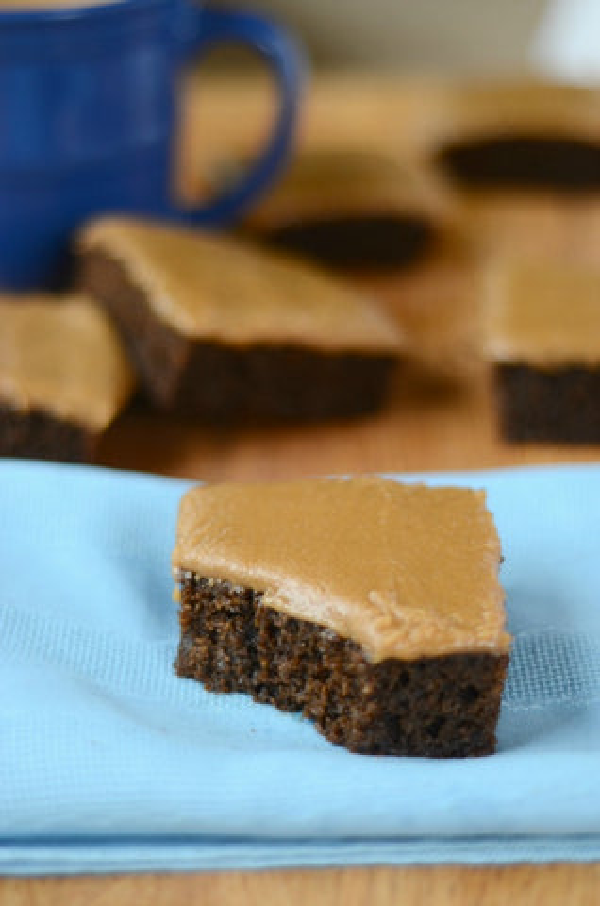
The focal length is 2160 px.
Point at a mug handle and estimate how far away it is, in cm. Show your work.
Position in the image: (287, 112)
Endpoints: (244, 212), (251, 14)
Size in pixels = √((251 − 244)² + (212 − 14)²) = 198 px
Actual size ≈ 5.2 cm
Distance = focal length × actual size ÷ size in pixels = 2160 × 5.2 ÷ 198 = 56.7 cm
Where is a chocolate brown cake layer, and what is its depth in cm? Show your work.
Position in the image: (338, 678)
Endpoints: (183, 625), (493, 727)
Size in pixels = √((493 − 183)² + (727 − 625)²) = 326 px
Actual size ≈ 5.7 cm
Distance = focal length × actual size ÷ size in pixels = 2160 × 5.7 ÷ 326 = 37.8 cm
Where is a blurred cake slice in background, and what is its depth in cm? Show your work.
Position in the image: (238, 323)
Endpoints: (83, 263), (389, 380)
Size in pixels = √((389 − 83)² + (380 − 263)²) = 328 px
Actual size ≈ 7.6 cm
Distance = focal length × actual size ÷ size in pixels = 2160 × 7.6 ÷ 328 = 50.0 cm
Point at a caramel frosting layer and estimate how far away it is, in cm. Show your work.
Position in the image: (357, 559)
Endpoints: (180, 518), (500, 593)
Size in pixels = √((500 − 180)² + (593 − 518)²) = 329 px
Actual size ≈ 5.9 cm
Distance = focal length × actual size ÷ size in pixels = 2160 × 5.9 ÷ 329 = 38.7 cm
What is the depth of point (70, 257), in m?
0.55
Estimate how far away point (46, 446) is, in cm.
46.5
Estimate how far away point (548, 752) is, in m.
0.38
